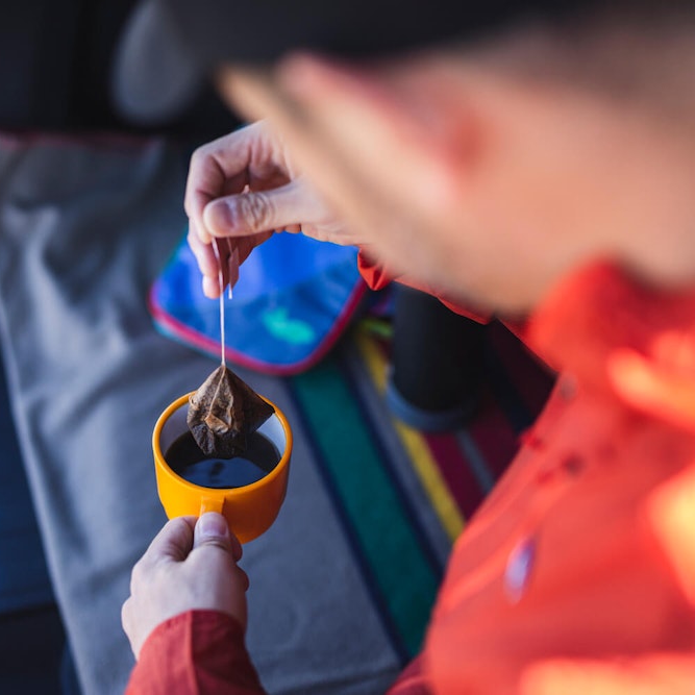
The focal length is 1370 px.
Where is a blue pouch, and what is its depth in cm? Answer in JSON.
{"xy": [266, 304], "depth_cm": 123.4}
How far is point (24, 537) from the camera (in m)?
1.065
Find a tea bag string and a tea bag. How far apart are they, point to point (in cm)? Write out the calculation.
Tea bag string: at (222, 292), depth ≈ 87.5 cm
Tea bag: at (225, 414), depth ≈ 82.0 cm
Gap in the image plane ≈ 7.5 cm
Depth gap = 87.5 - 82.0 = 5.5 cm
Total distance = √(gap in the image plane² + depth gap²) = √(7.5² + 5.5²) = 9.3 cm
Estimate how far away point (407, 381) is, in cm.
113.2
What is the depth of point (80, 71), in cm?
131.8
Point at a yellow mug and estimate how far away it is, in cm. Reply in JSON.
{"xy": [228, 500], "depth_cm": 78.1}
